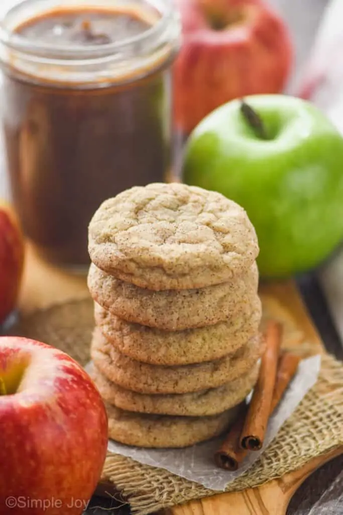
Q: Depth to the stack of cookies, please. Give it in metres.
A: 0.488 m.
Q: Can you tell how far the cinnamon stick at pixel (262, 391) is from the camera? Give it in metres.
A: 0.539 m.
Q: Camera-to-cookie at pixel (173, 300) range? Give it in metres.
A: 0.489 m.
Q: Are the camera and the top cookie at pixel (172, 237) less than 0.3 m apart? Reply YES or NO.
A: NO.
Q: Tell me how far into the scene point (175, 316) sits, measured from the camera. Give it in metres.
A: 0.487 m.
Q: What is the depth value of point (118, 433)? Give it in metres.
A: 0.525 m.
Q: Estimate the camera's range to point (158, 345). Give it in metres.
A: 0.498 m.
Q: Please tell me the depth of point (10, 10) as seen from the camera. Give it in metres.
A: 0.623 m.
